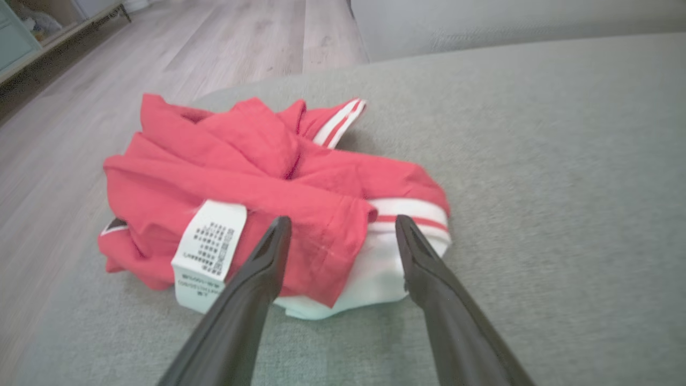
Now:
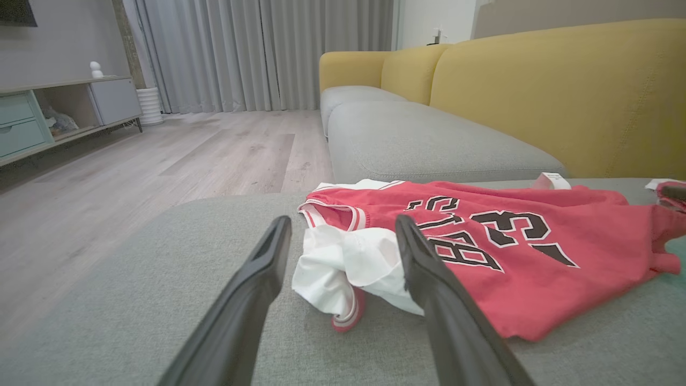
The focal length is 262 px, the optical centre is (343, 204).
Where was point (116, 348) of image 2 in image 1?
[173, 304]
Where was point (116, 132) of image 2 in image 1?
[103, 26]
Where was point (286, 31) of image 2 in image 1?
out of view
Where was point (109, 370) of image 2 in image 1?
[172, 337]
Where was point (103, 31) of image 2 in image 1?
out of view
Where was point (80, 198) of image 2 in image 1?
[91, 108]
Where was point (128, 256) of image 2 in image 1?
hidden
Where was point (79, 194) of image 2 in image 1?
[88, 104]
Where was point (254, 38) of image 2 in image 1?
out of view
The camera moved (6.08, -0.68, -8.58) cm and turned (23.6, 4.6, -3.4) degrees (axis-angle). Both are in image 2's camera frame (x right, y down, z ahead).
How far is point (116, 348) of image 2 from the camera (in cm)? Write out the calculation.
Same point in image 1: (173, 304)
Lens distortion: too large to triangulate
Estimated depth ≈ 19.0 cm
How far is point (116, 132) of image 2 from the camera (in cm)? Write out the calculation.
Same point in image 1: (103, 26)
Lens distortion: too large to triangulate
Estimated depth ≈ 243.8 cm
